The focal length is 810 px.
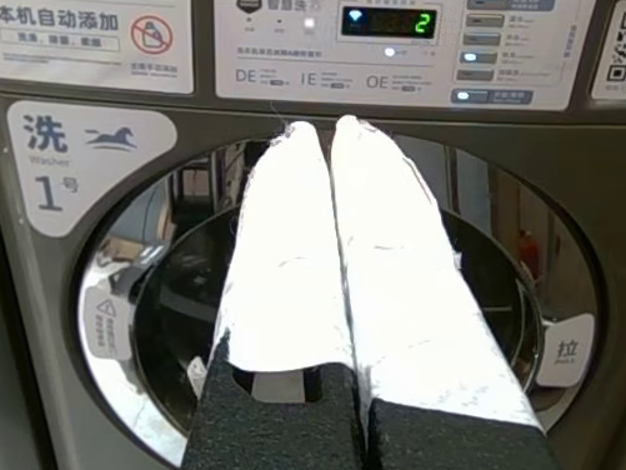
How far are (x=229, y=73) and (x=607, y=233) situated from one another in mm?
381

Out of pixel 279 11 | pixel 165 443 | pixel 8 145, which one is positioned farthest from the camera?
pixel 165 443

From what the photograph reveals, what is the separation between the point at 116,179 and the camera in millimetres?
721

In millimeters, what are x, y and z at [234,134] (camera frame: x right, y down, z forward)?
(-67, -86, 682)

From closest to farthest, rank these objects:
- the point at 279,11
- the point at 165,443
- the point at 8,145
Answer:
the point at 279,11 < the point at 8,145 < the point at 165,443

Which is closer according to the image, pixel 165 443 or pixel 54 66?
pixel 54 66

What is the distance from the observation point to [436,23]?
23.98 inches

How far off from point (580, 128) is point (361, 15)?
0.211 meters

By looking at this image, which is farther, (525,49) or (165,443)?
(165,443)

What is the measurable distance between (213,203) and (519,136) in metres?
0.272

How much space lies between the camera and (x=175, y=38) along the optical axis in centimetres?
62.3

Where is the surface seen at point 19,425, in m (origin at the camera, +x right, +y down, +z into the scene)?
(-0.377, 0.243, 1.035)

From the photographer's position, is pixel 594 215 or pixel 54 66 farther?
pixel 594 215

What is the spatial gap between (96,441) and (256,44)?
22.87 inches

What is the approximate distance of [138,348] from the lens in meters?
0.863

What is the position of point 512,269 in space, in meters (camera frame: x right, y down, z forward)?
(0.190, 0.032, 0.797)

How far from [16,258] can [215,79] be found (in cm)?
31.4

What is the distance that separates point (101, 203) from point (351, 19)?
29.3 cm

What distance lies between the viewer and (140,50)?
2.072ft

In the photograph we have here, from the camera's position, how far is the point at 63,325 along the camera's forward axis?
2.811 ft

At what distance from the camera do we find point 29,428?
3.441 ft

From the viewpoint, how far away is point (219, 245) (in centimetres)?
76.9

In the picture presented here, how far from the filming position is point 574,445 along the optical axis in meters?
0.977
